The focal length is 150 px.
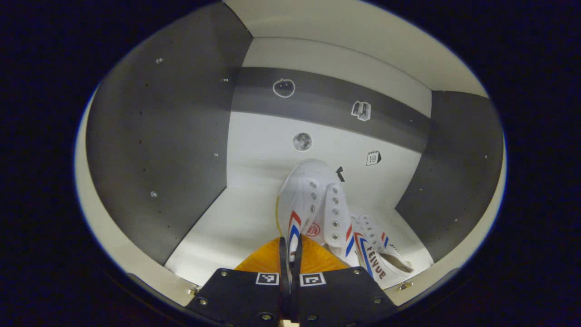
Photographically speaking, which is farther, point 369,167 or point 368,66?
point 369,167

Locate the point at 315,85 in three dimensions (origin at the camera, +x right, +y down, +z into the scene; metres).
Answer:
(0.047, -0.168, 0.233)

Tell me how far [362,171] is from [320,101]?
20.0cm

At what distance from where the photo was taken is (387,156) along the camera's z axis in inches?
11.36

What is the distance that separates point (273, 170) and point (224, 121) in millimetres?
155

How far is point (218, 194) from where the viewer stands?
0.980 ft

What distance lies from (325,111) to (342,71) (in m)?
0.10

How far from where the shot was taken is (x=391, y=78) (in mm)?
208

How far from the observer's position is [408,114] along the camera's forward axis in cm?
24.1

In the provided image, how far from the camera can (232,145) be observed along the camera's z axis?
11.27 inches

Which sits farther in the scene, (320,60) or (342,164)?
(342,164)

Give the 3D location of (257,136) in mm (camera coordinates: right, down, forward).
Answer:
(-66, -62, 278)

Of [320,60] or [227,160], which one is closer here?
[320,60]

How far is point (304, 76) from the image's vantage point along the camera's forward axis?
0.23m

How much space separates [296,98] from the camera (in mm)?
246

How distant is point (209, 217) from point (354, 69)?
0.44 metres

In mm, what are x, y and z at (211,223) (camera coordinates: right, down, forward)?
(-144, 123, 216)

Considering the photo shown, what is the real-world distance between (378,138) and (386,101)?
3.89 inches

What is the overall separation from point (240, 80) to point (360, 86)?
23.8 centimetres

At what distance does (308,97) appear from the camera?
0.801 feet

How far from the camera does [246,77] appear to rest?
0.742ft
